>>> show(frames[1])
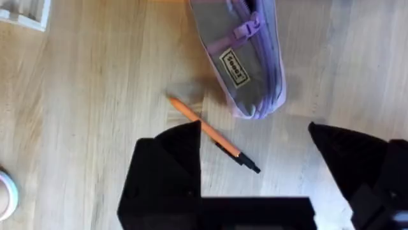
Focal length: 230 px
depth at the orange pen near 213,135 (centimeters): 29.9
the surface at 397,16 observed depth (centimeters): 27.1
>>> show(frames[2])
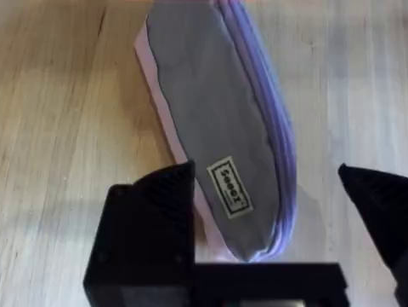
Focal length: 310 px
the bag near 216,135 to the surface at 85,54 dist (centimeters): 15.4
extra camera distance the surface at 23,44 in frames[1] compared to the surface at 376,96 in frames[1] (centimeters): 5.2
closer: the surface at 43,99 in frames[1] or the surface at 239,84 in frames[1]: surface at 239,84 in frames[1]
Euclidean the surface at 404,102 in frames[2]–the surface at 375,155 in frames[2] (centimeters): 7.4
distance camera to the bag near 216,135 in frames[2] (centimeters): 21.3
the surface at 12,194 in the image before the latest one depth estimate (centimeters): 33.8
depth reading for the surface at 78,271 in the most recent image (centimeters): 23.4
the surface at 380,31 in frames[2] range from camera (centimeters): 35.1
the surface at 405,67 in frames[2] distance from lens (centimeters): 34.6
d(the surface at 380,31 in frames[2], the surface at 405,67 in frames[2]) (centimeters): 4.8
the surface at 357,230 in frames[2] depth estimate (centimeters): 28.7
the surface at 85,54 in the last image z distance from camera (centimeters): 27.7
